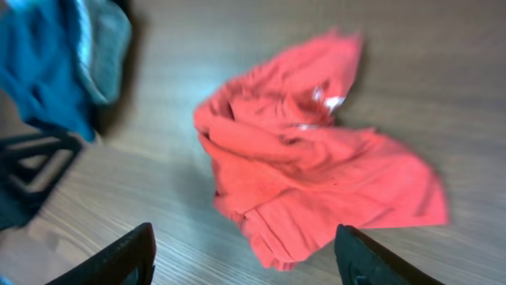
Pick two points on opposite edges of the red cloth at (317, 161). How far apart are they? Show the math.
True size ~ 21.3 cm
Edges: (221, 212), (375, 132)
Apparent size = sqrt((375 - 221)**2 + (212 - 132)**2) = 174 px
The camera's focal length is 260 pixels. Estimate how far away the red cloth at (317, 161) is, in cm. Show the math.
Depth = focal length * true size / apparent size = 260 * 21.3 / 174 = 31.8 cm
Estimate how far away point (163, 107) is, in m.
0.462
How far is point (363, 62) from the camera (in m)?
0.326
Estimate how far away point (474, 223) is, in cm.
27.2
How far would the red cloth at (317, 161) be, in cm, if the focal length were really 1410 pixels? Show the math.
Depth = focal length * true size / apparent size = 1410 * 21.3 / 174 = 172.6 cm
